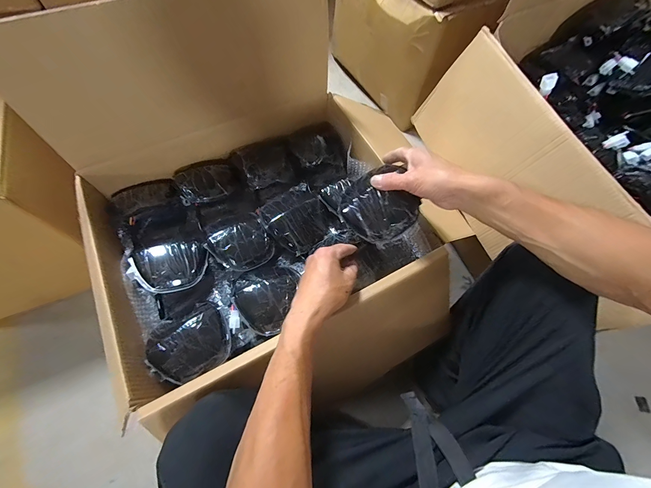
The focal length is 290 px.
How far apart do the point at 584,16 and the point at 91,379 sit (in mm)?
1541

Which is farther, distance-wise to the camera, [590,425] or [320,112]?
[320,112]

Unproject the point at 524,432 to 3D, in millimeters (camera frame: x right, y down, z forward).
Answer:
(284, 268, 407)

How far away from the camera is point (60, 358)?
0.769 metres

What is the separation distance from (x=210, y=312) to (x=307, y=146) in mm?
397

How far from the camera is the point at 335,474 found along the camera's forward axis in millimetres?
373

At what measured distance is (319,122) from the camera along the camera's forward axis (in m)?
0.656

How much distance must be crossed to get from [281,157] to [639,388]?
1139 millimetres

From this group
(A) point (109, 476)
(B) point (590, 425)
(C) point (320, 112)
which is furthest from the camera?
(A) point (109, 476)

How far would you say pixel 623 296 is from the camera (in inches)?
12.97

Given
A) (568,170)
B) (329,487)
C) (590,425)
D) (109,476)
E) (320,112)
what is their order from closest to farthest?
(329,487)
(590,425)
(568,170)
(320,112)
(109,476)

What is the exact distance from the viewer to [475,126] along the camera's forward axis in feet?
1.975

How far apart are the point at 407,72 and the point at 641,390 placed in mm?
1158

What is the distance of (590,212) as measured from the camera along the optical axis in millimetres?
332

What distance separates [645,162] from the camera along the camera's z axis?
59.6 centimetres

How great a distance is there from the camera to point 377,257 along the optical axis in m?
0.534

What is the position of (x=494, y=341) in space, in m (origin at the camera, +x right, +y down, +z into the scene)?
(0.264, 0.153, 0.447)

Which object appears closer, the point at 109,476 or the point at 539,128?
the point at 539,128

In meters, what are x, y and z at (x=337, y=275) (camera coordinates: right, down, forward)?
(0.016, 0.041, 0.380)

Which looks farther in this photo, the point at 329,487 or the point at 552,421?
the point at 552,421

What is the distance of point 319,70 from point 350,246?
389 millimetres

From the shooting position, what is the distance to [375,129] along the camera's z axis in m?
0.680

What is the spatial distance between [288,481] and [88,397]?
832 mm
